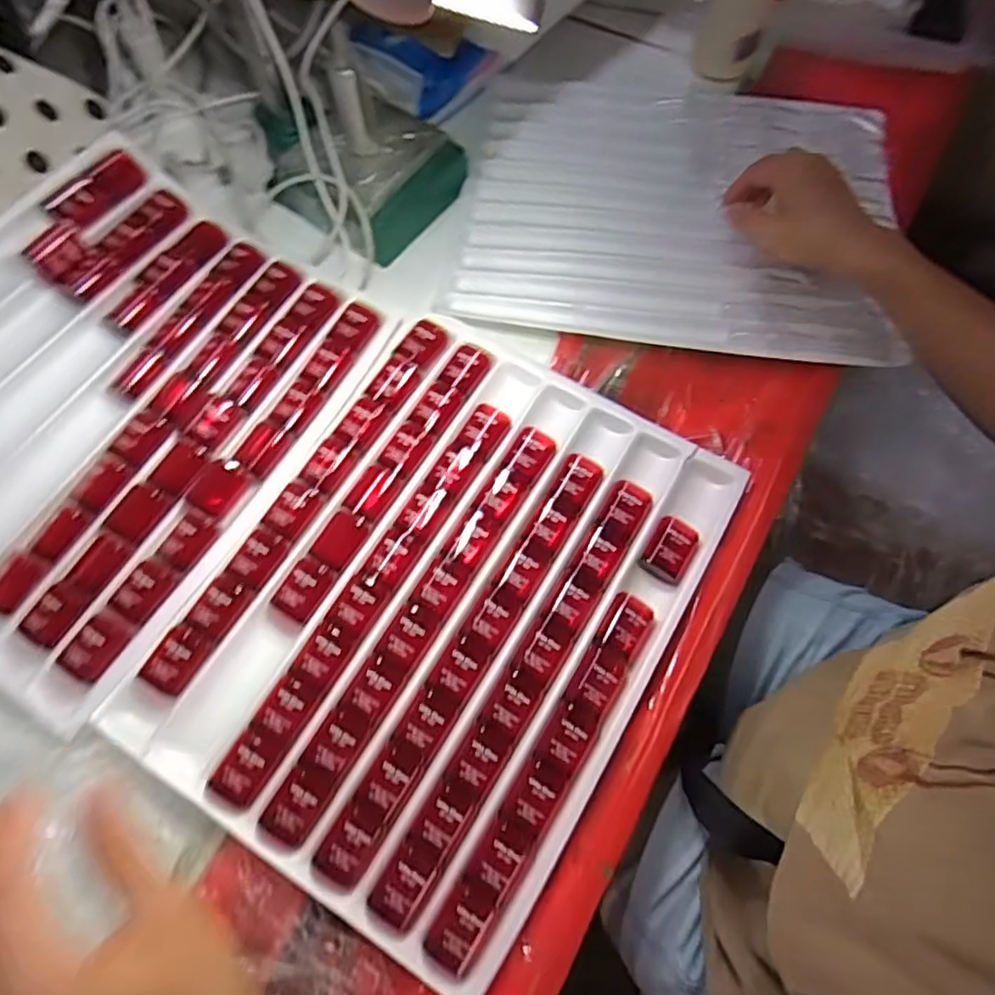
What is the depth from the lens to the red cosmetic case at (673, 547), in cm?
46.5
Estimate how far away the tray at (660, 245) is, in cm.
59.1
